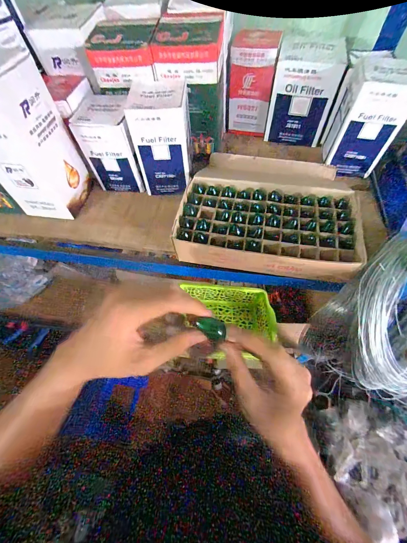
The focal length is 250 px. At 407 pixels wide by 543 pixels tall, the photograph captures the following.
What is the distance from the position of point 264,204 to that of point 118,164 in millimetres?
262

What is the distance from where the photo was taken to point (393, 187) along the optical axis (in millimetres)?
629

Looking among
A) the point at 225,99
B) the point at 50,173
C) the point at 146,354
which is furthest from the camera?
the point at 225,99

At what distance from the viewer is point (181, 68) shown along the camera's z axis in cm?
38.7

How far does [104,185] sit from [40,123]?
0.453ft

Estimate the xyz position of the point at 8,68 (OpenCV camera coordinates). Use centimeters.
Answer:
(-23.9, -24.9, 30.8)

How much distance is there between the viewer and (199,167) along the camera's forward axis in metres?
0.497

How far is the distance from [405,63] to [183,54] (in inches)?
14.11

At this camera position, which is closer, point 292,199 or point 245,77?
point 292,199

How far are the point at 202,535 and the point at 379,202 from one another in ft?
2.507

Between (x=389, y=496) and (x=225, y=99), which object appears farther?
(x=389, y=496)

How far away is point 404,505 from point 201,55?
1.662 meters

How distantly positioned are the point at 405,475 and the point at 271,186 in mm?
1424

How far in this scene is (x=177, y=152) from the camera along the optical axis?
415 mm

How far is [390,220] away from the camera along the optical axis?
619 mm

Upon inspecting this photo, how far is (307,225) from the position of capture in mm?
366

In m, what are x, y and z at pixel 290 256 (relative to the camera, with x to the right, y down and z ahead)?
(0.119, -0.021, 0.345)

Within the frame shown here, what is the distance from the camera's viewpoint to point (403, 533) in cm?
99.3

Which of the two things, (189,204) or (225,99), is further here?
(225,99)

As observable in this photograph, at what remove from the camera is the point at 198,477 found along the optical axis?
356mm

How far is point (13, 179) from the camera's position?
40.4 centimetres

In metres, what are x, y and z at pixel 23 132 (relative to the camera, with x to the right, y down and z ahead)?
(-0.247, -0.192, 0.347)

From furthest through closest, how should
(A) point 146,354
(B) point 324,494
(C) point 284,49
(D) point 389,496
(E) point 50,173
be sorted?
(D) point 389,496 > (C) point 284,49 > (E) point 50,173 > (B) point 324,494 > (A) point 146,354
